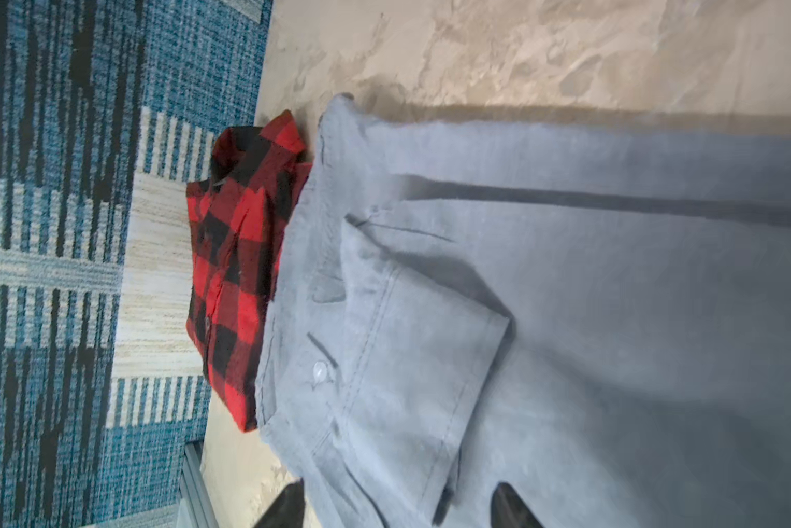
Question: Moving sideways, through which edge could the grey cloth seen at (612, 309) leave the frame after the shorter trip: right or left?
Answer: Right.

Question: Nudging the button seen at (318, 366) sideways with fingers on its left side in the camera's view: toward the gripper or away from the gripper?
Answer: Toward the gripper.

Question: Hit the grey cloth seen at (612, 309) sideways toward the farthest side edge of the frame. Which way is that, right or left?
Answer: Left.

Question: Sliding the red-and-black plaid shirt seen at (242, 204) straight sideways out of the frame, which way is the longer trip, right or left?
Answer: Right.

